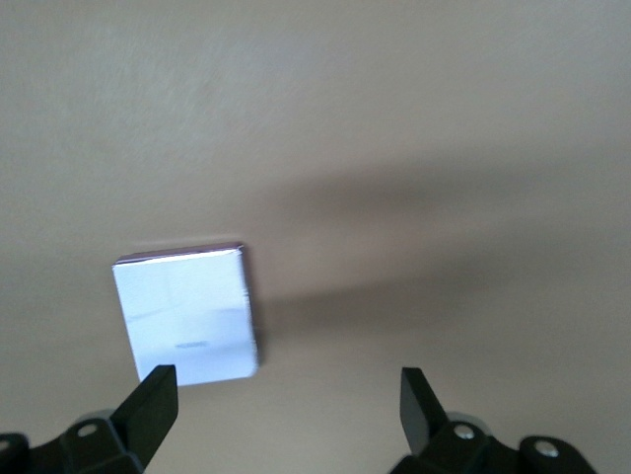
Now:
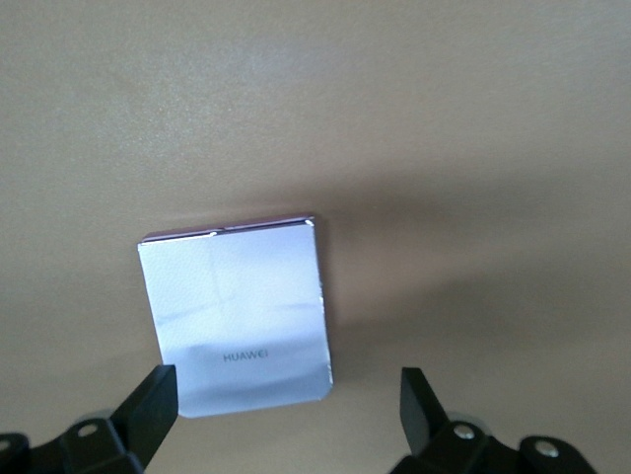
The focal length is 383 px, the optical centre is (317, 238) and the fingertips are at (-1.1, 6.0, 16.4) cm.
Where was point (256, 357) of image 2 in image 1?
[199, 346]
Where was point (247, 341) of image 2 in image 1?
[193, 334]
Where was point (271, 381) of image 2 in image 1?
[210, 363]
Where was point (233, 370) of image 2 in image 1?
[183, 355]
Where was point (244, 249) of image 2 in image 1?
[189, 270]
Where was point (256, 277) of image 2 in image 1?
[198, 290]
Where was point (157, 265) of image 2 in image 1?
[127, 280]
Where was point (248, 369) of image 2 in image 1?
[194, 354]
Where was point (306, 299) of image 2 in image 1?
[234, 305]
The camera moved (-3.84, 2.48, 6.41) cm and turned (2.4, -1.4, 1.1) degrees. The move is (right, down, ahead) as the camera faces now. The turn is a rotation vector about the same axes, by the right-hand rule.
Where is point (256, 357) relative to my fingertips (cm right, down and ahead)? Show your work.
Same point in image 1: (199, 346)
Lens distortion: small
Corrected for the turn = (199, 346) rotated by (-2.4, 1.4, -1.1) degrees = (210, 365)
Parallax in x = 210 − 256 = -46 px
Pixels from centre = 210 − 317 = -107 px
Depth = (focal length × move right − pixels from centre × move ahead) ÷ parallax = (383 × (-3.84) − (-107) × 6.41) ÷ (-46) = (-1470.72 − (-685.87)) ÷ (-46) = -784.85 ÷ (-46) = 17.1 cm
Right of the camera = (x − centre x) × depth ÷ focal length = (256 − 317) × 17.1 ÷ 383 = -2.7 cm
Down from the camera = (y − centre y) × depth ÷ focal length = (357 − 238) × 17.1 ÷ 383 = 5.3 cm
Offset = (right, down, depth) − fingertips = (-2.7, 5.3, 17.1) − (-1.1, 6.0, 16.4) = (-1.6, -0.7, 0.7) cm
Between the fingers? maybe
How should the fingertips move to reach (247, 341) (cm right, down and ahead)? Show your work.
Same point in image 1: (193, 334)
Lens distortion: small
Corrected for the turn = (193, 334) rotated by (-2.4, 1.4, -1.1) degrees = (204, 353)
Parallax in x = 204 − 247 = -43 px
Pixels from centre = 204 − 317 = -113 px
Depth = (focal length × move right − pixels from centre × move ahead) ÷ parallax = (383 × (-3.84) − (-113) × 6.41) ÷ (-43) = (-1470.72 − (-724.33)) ÷ (-43) = -746.39 ÷ (-43) = 17.4 cm
Right of the camera = (x − centre x) × depth ÷ focal length = (247 − 317) × 17.4 ÷ 383 = -3.2 cm
Down from the camera = (y − centre y) × depth ÷ focal length = (341 − 238) × 17.4 ÷ 383 = 4.7 cm
Offset = (right, down, depth) − fingertips = (-3.2, 4.7, 17.4) − (-1.1, 6.0, 16.4) = (-2.1, -1.3, 1.0) cm
Between the fingers? maybe
